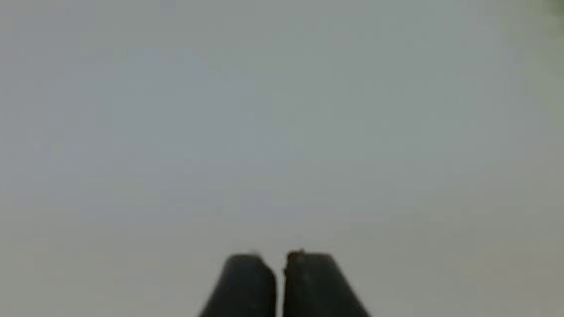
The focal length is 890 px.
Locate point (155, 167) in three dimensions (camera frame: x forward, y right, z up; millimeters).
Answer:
(331, -47, -3)

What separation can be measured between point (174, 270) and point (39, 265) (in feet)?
0.15

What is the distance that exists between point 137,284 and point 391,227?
3.44 inches

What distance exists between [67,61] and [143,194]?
8.9 cm

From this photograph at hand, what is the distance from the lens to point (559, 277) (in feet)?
0.95

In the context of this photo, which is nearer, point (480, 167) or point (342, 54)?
point (480, 167)

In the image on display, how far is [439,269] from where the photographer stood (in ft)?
0.96

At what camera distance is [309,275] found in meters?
0.11

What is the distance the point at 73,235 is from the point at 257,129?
0.08 metres

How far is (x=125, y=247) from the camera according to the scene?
30.4 centimetres

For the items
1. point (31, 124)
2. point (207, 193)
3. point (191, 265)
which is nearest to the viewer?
point (191, 265)

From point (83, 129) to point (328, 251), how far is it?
11.2cm

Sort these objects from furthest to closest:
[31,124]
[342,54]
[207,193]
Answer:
1. [342,54]
2. [31,124]
3. [207,193]

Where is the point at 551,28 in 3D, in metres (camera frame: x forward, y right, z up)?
(0.385, 0.116, 0.056)

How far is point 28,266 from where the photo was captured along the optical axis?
29.9cm

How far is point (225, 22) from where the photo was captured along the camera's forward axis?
1.296 feet

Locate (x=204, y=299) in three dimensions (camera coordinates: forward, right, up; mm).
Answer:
(288, -25, -45)

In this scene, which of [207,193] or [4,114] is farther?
[4,114]

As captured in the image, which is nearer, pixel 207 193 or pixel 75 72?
pixel 207 193

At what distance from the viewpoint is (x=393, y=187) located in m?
0.32

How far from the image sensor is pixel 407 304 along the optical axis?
0.28m

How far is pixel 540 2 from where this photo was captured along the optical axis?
1.311ft
